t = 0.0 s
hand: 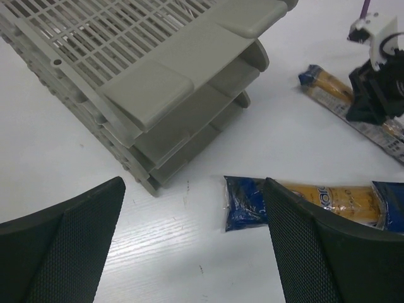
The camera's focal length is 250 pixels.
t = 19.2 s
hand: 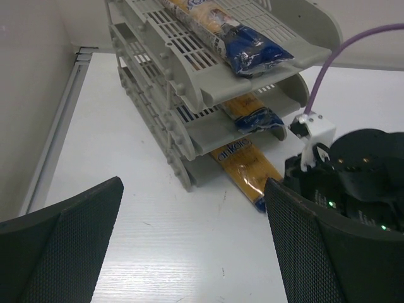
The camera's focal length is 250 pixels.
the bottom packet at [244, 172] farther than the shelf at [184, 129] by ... 4.3 inches
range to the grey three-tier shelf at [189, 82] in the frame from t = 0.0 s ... 8.7 inches
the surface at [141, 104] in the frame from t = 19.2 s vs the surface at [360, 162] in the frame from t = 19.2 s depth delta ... 10.2 inches
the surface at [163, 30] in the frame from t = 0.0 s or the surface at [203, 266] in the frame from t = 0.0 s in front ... The surface at [163, 30] in the frame from t = 0.0 s
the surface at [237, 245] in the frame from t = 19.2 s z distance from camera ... 16.2 inches
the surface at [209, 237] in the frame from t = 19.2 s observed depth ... 16.4 inches
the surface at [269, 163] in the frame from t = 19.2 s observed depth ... 18.6 inches
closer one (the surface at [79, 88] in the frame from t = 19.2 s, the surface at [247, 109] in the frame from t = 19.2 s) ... The surface at [247, 109] in the frame from t = 19.2 s
